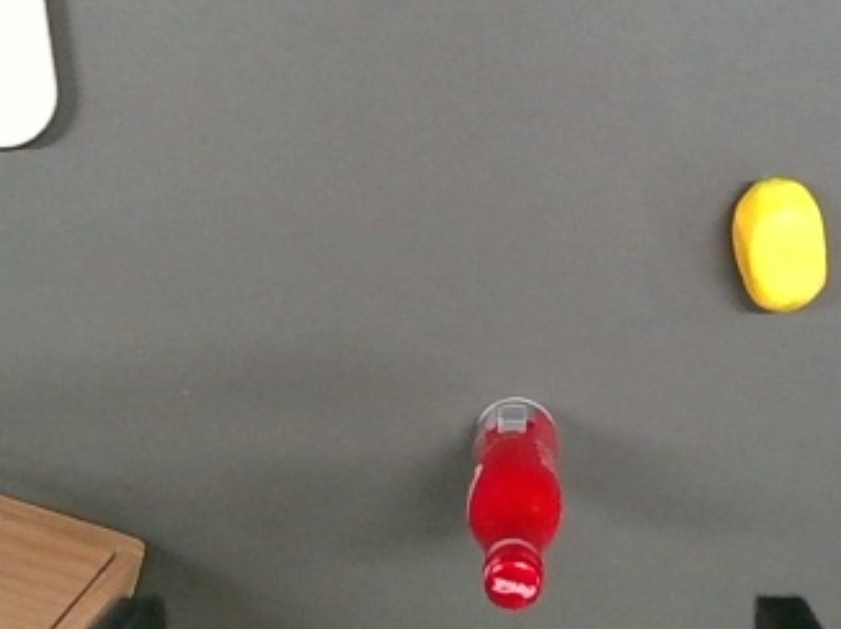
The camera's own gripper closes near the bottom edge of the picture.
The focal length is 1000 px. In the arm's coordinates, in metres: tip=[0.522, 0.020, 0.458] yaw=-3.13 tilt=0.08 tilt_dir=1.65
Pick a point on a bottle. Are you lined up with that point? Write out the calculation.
Bottle: pixel (514, 503)
Going straight down, the gripper lands at: (495, 201)
Error right in the picture ≈ 0.007 m
Error up in the picture ≈ -0.135 m
Picture right, in the arm's axes = (cos(yaw), sin(yaw)) = (cos(-3.13), sin(-3.13)) = (-1.000, -0.012)
Picture up, in the arm's axes = (-sin(yaw), cos(yaw)) = (0.012, -1.000)
Move = error right * picture right + error up * picture up = 0.007 * (-1.000, -0.012) + (-0.135) * (0.012, -1.000) = (-0.009, 0.135) m
Goal = tip + move = (0.522, 0.020) + (-0.009, 0.135) = (0.513, 0.155) m
Length of the move = sqrt((-0.009)^2 + 0.135^2) = 0.135 m
Lined up (within 0.02 m)? 0.135 >= 0.02, so no
